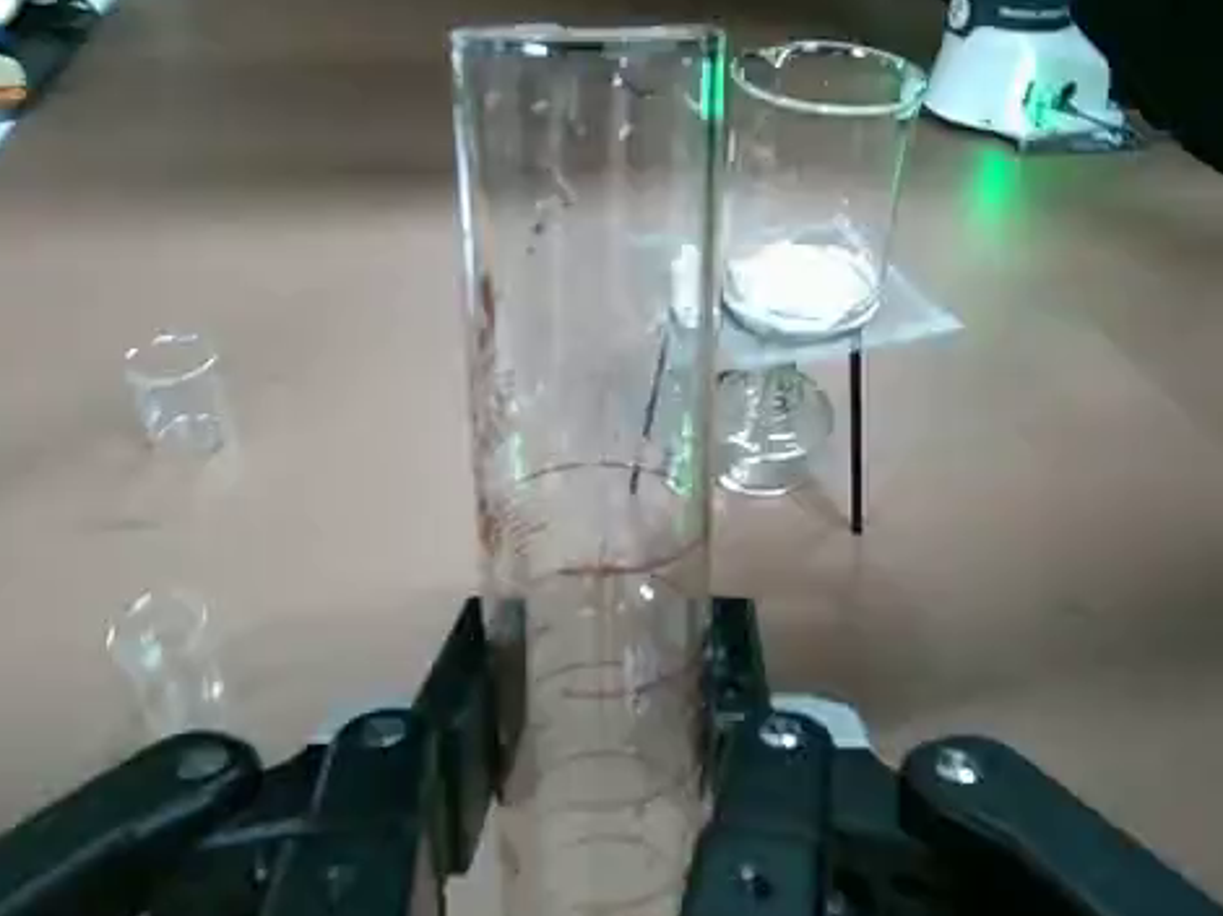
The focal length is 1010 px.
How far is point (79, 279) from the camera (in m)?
0.733
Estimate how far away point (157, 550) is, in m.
0.521
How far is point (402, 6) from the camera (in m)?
1.349
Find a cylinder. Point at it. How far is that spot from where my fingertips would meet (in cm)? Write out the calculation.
Where the fingertips would meet: pixel (612, 649), depth ~ 15.6 cm
Cylinder: pixel (589, 126), depth ~ 11.2 cm
Forward = object depth - fingertip depth = 11.2 - 15.6 = -4.4 cm
Right of the fingertips ~ 0.0 cm
Down from the fingertips ~ -7.2 cm
Distance = sqrt(forward**2 + right**2 + down**2) = sqrt((-4.4)**2 + 0.0**2 + (-7.2)**2) = 8.4 cm
